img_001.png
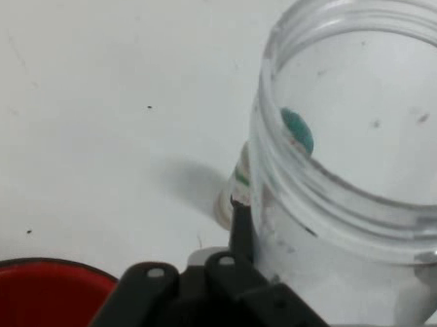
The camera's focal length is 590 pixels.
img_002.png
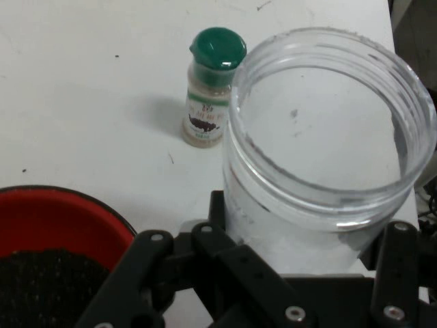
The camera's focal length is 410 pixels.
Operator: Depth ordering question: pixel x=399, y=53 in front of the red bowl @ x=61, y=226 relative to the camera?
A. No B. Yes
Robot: A
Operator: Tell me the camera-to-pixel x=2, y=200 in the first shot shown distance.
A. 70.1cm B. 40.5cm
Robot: B
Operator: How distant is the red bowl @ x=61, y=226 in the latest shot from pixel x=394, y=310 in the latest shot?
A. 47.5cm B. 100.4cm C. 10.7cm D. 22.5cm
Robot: D
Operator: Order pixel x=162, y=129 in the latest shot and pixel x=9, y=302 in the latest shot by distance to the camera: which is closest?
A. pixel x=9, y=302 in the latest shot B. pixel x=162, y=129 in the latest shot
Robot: A
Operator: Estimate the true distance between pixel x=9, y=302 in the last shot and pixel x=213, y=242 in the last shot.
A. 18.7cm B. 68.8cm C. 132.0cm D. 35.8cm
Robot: A
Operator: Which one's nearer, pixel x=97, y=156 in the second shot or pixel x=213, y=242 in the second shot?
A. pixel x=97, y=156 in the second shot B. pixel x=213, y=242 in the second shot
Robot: B
